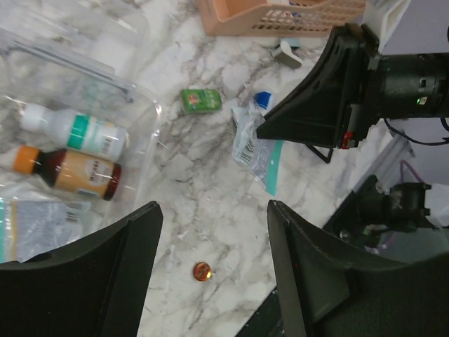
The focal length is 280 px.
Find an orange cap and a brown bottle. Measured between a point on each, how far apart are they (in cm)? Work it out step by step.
Orange cap: at (27, 154), depth: about 27.0 cm
Brown bottle: at (72, 171), depth: about 28.3 cm
Offset in the image plane: about 4.2 cm
Depth offset = 28.3 - 27.0 = 1.3 cm
Distance = sqrt(offset in the image plane^2 + depth offset^2) = sqrt(4.2^2 + 1.3^2) = 4.4 cm
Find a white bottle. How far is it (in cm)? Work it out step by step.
Position in the image: (75, 130)
Opposite edges: (68, 147), (78, 112)
Apparent span = sqrt((78 - 68)^2 + (147 - 112)^2) = 36 px
Physical span: about 3.9 cm
Distance from the camera = focal length * physical span / apparent span = 280 * 3.9 / 36 = 30.3 cm
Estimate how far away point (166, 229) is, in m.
0.376
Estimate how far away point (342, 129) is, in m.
0.254
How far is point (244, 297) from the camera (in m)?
0.429
